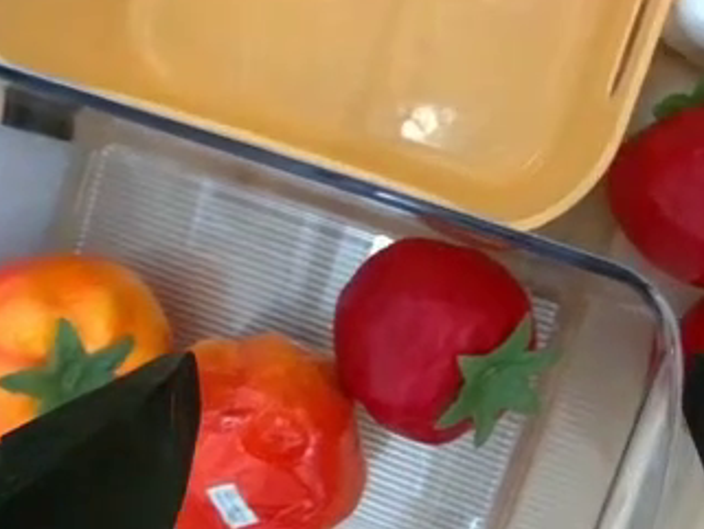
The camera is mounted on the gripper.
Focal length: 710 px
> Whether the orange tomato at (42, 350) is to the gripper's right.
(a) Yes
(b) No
b
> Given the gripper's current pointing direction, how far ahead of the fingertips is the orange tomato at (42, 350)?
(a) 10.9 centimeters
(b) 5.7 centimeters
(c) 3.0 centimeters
a
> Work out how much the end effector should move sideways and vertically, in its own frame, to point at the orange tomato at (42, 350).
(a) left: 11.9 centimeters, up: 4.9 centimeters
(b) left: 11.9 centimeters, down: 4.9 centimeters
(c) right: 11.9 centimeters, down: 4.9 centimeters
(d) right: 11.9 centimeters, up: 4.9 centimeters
b
